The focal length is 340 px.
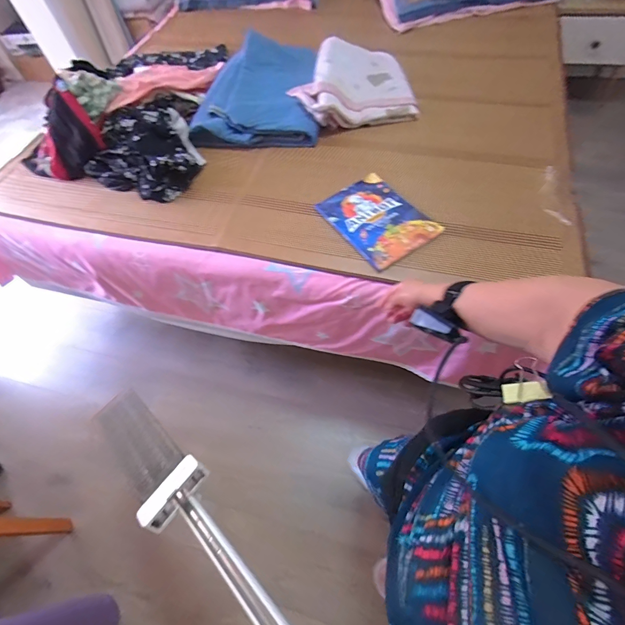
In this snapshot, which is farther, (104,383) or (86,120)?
(104,383)

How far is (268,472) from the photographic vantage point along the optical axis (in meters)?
1.145

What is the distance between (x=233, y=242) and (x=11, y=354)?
1513mm

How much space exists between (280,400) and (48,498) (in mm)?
831

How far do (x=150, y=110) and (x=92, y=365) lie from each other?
3.196 ft

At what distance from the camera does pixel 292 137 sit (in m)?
1.095

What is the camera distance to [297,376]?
1.331 metres

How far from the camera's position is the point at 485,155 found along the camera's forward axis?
3.429ft

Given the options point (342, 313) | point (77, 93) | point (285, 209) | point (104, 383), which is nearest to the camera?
point (342, 313)

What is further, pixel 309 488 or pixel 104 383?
pixel 104 383

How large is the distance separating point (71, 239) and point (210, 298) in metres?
0.419

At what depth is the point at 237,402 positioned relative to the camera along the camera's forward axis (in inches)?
49.33

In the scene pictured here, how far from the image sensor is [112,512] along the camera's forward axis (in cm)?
112.8

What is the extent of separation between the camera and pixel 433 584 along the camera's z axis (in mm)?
288

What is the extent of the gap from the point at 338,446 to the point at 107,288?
3.027 ft

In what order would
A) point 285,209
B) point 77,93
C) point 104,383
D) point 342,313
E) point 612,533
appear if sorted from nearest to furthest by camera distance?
1. point 612,533
2. point 342,313
3. point 285,209
4. point 77,93
5. point 104,383

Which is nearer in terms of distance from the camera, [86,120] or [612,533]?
[612,533]

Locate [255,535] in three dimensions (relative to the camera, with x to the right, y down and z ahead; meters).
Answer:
(-0.177, 0.697, 1.041)

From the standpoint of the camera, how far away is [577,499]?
20.4 cm

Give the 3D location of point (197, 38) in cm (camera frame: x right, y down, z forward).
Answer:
(-57.9, -137.5, 172.6)

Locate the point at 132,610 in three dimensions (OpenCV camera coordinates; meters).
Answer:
(-0.527, 0.873, 0.963)

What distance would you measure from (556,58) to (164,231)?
163.0cm

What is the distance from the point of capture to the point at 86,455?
3.842 ft
